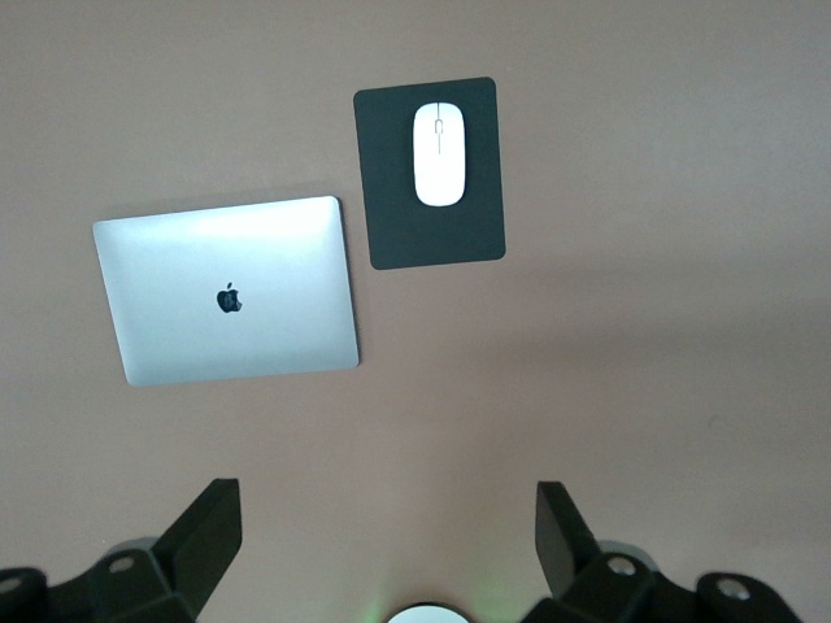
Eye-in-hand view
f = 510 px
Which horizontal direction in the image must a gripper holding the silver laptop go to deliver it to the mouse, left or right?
right

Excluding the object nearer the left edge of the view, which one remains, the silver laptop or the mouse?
the mouse

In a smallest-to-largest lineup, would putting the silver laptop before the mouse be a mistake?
yes

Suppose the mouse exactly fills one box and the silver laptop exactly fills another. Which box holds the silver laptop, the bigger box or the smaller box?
the bigger box

